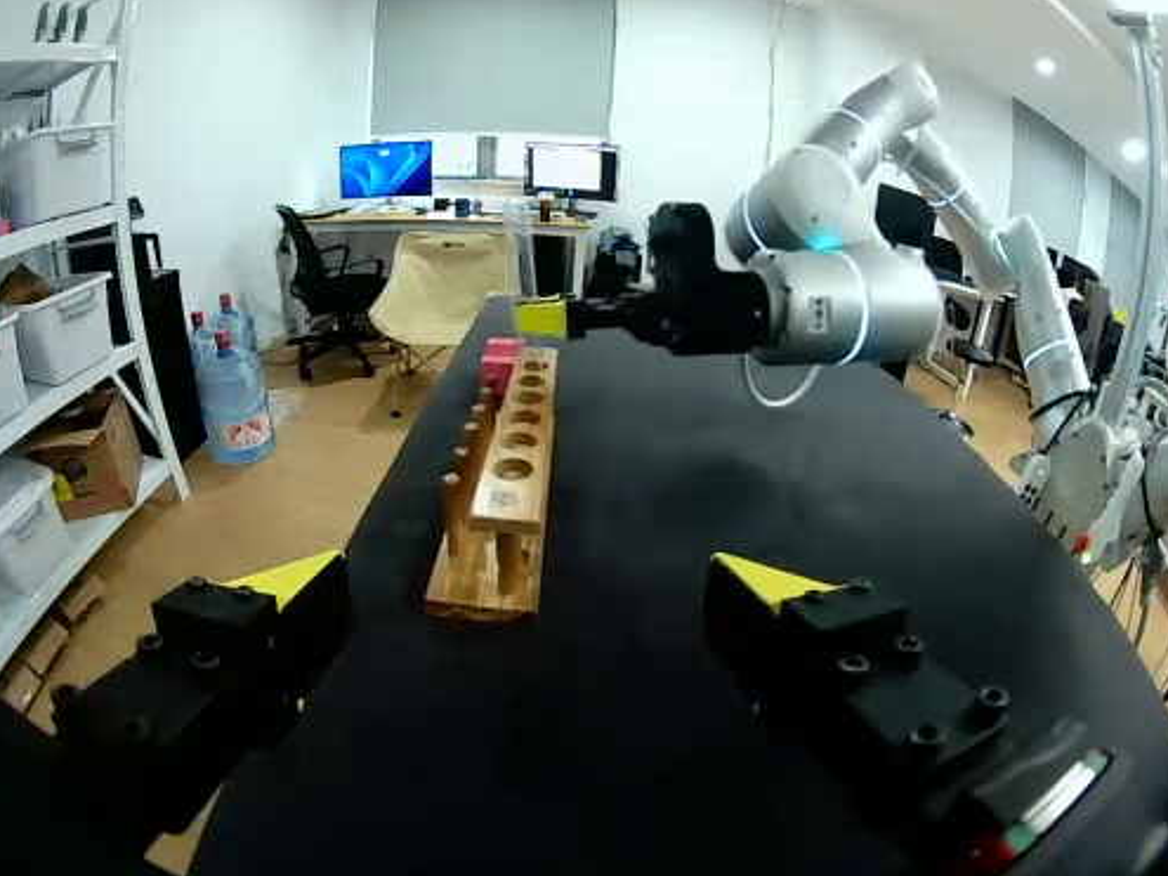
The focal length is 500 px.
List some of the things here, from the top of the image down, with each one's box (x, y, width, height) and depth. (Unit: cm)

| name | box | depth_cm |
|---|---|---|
| computer monitor | [340, 142, 92, 59] | 278.4 |
| computer monitor | [524, 144, 94, 57] | 264.6 |
| black office chair | [276, 205, 111, 178] | 215.4 |
| wooden desk | [304, 210, 288, 88] | 239.5 |
| beige chair | [368, 231, 149, 187] | 206.8 |
| large blue water bottle | [196, 331, 78, 134] | 152.5 |
| wooden test tube rack | [425, 347, 132, 274] | 26.0 |

